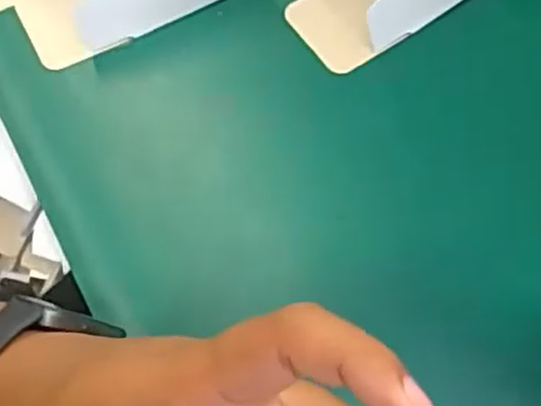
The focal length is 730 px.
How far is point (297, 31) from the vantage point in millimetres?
459

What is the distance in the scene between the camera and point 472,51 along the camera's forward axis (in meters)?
0.43

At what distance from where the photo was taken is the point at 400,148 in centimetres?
42.4

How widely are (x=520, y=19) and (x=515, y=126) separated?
0.07m

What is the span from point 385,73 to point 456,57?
0.04 metres

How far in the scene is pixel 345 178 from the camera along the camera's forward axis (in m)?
0.43

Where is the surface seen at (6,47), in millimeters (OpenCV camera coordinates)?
(-163, -96, 483)

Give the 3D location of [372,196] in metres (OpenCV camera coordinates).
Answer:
(0.060, -0.003, 0.425)

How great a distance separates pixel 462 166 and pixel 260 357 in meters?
0.25

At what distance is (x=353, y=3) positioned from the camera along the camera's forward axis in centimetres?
46.4

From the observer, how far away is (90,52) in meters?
0.46

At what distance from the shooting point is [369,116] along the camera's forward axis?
0.44 metres

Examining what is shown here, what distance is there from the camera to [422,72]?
43.3cm

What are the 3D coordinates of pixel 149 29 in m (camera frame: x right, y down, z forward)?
(-0.073, -0.106, 0.466)

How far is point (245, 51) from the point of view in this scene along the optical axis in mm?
463
